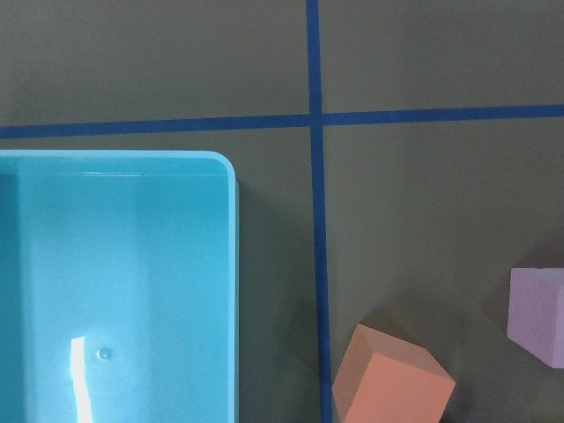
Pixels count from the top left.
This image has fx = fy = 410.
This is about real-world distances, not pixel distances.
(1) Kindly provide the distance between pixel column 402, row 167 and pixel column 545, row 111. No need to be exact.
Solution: 5 in.
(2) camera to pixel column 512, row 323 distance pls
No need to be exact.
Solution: 13 in.
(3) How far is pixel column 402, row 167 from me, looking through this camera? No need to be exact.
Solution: 13 in.
